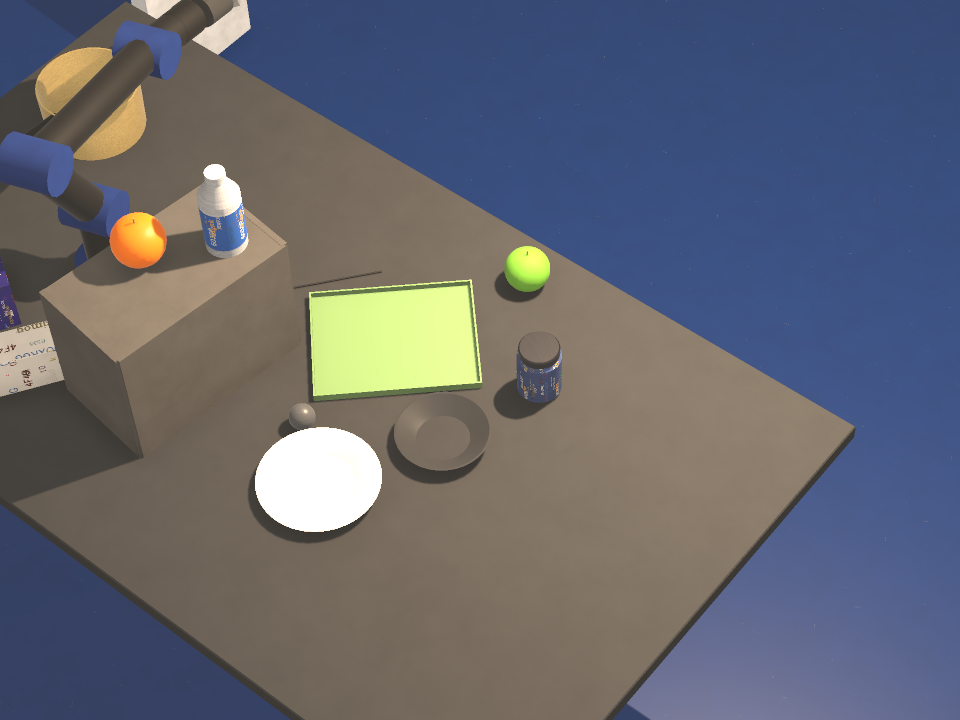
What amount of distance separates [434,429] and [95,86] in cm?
71.6

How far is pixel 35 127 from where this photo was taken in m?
3.409

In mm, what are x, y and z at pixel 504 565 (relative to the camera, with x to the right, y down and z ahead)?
(34, 289, 2997)

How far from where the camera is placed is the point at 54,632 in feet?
12.925

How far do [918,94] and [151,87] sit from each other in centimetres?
191.4

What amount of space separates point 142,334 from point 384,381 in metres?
0.402

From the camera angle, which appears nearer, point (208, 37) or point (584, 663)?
point (584, 663)

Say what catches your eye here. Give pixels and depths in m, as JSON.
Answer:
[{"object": "jar", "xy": [539, 367], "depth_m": 3.102}, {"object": "plate", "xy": [318, 479], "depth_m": 3.091}]

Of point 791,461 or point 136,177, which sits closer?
point 791,461

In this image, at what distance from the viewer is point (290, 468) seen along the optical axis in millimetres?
3105

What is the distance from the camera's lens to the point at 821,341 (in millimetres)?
4318

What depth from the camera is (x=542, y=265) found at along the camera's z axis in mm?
3265

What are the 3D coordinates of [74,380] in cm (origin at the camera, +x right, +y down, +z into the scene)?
(-60.0, 3.0, 315.3)

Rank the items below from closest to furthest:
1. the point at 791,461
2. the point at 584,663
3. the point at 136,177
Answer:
the point at 584,663
the point at 791,461
the point at 136,177

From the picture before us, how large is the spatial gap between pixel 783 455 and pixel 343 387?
661mm

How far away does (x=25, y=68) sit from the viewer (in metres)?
4.866

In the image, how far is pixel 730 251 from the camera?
4.472 m

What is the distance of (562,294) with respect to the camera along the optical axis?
330.1 cm
